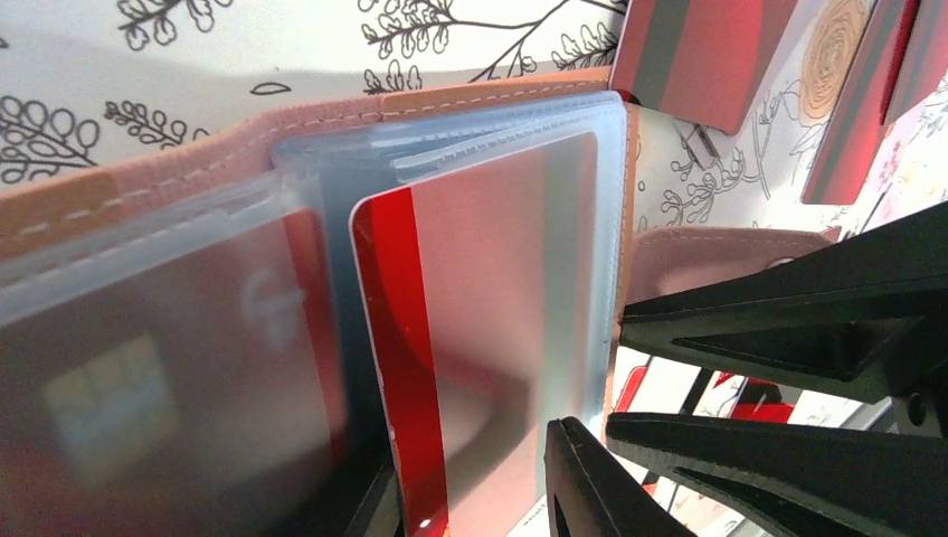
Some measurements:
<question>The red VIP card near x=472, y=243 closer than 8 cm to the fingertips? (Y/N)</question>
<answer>Y</answer>
